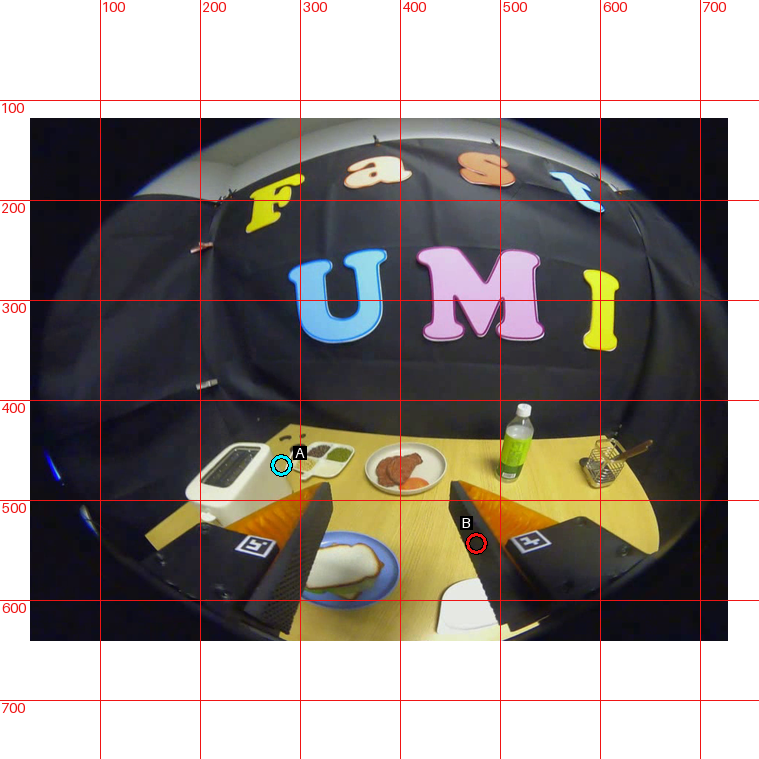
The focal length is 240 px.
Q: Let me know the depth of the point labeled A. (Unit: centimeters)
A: 62.2 centimeters
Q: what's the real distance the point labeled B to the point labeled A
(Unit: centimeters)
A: 66.4 centimeters
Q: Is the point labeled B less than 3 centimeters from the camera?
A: no
